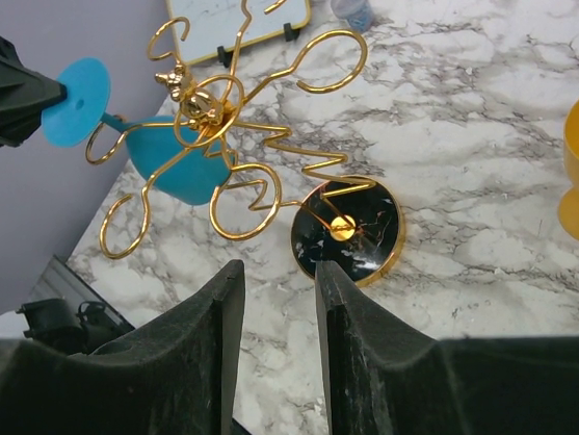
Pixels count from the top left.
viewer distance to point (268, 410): 51.1 cm
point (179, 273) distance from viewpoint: 67.0 cm
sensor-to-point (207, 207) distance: 69.4 cm
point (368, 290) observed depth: 50.4 cm
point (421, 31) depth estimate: 61.5 cm
